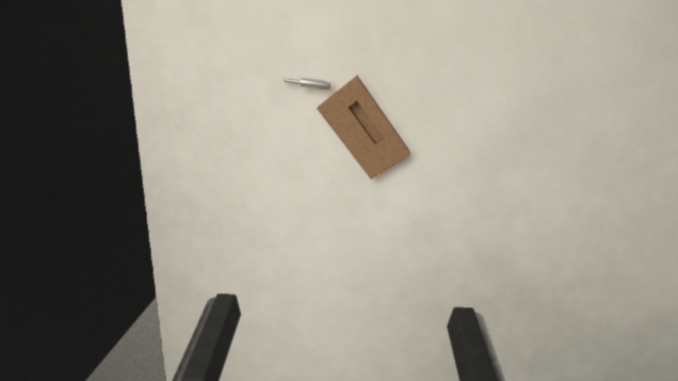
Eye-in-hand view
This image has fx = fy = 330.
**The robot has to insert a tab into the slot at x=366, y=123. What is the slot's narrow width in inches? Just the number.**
0.4

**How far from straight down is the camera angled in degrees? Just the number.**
26

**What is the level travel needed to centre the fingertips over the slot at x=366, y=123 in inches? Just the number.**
0.9

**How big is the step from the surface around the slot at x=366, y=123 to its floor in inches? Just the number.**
0.4

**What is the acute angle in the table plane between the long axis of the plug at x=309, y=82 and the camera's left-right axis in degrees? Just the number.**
6

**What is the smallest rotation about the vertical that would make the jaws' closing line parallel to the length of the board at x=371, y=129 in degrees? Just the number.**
51

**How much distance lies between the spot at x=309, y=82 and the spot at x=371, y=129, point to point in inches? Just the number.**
3.1

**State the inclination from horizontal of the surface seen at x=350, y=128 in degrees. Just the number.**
0

